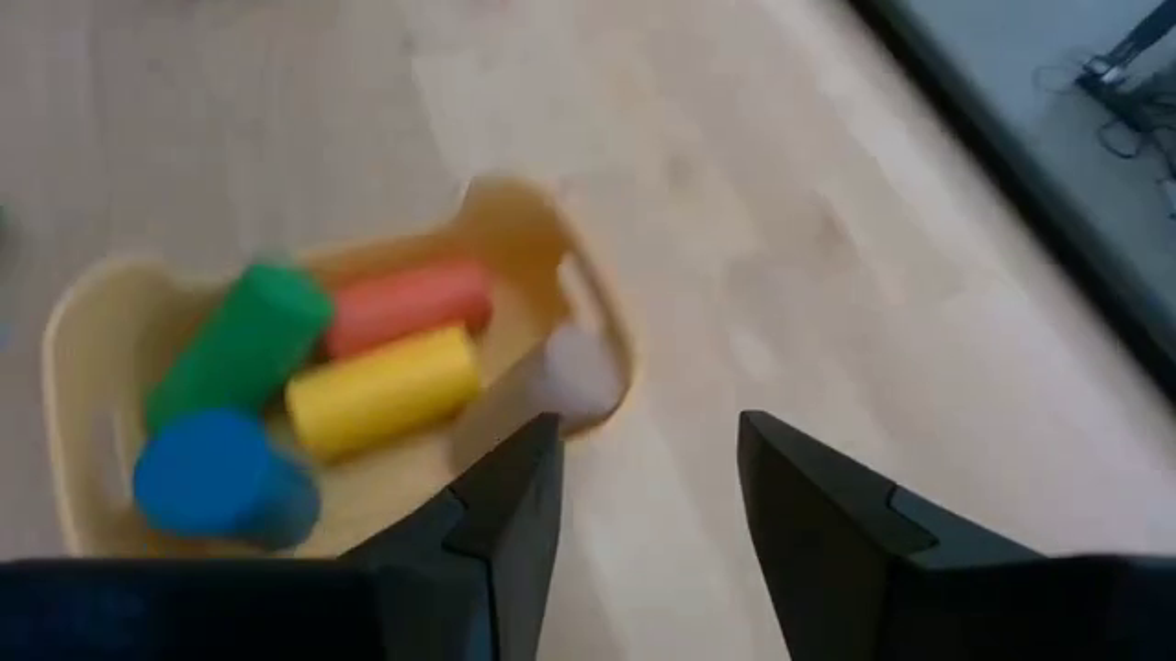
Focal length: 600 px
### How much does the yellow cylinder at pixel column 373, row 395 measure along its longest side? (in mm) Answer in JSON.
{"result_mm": 60}

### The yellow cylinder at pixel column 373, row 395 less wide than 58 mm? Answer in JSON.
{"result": true}

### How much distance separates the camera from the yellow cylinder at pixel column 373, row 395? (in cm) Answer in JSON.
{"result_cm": 19.6}

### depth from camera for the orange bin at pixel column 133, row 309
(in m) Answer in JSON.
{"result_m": 0.178}

